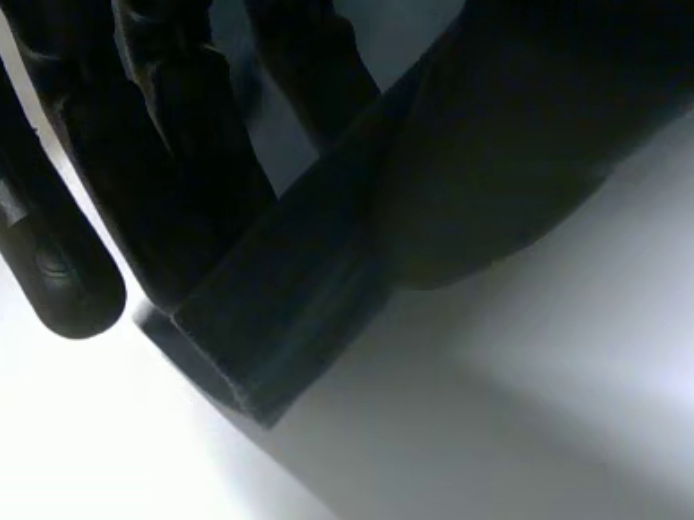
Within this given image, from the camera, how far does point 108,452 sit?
0.379 meters

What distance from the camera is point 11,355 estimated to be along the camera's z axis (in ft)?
1.702

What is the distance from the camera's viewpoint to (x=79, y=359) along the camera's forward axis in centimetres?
46.2

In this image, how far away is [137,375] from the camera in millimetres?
409

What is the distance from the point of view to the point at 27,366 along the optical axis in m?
0.493
